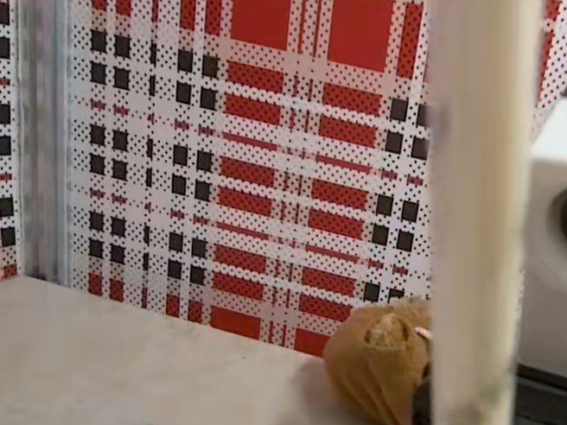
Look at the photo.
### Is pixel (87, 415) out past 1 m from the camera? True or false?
false

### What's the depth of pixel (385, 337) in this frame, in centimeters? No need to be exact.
approx. 45 cm

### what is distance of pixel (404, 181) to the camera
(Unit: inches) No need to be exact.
approx. 26 in

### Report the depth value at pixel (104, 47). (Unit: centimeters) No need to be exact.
approx. 80 cm

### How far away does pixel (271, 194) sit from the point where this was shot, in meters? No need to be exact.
approx. 0.74 m

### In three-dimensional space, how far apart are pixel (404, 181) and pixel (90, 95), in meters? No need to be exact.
approx. 0.39 m

